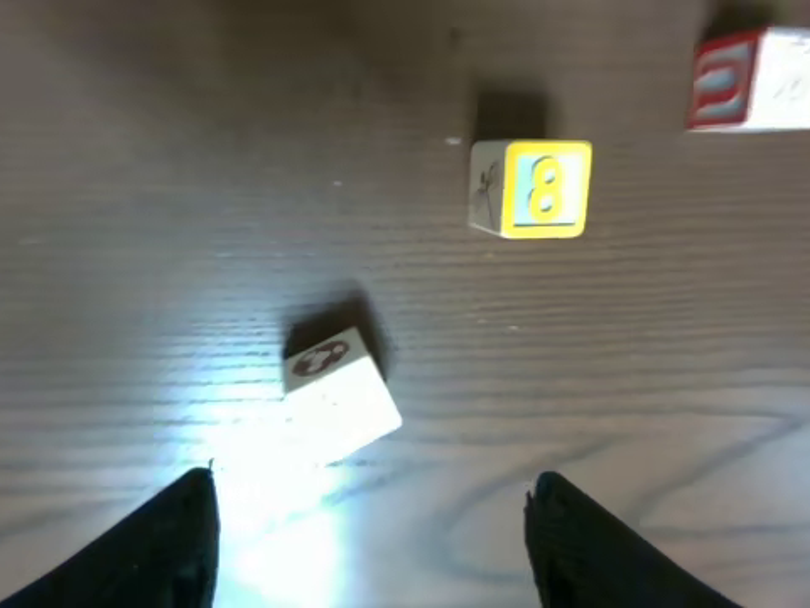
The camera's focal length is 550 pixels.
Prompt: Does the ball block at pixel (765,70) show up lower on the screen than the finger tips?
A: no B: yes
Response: A: no

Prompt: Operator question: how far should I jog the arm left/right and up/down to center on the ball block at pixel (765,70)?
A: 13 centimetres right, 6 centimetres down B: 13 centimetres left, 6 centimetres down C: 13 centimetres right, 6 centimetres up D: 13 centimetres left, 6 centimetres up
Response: C: 13 centimetres right, 6 centimetres up

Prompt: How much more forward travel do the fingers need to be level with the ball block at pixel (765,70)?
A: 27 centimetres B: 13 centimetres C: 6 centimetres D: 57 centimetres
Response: B: 13 centimetres

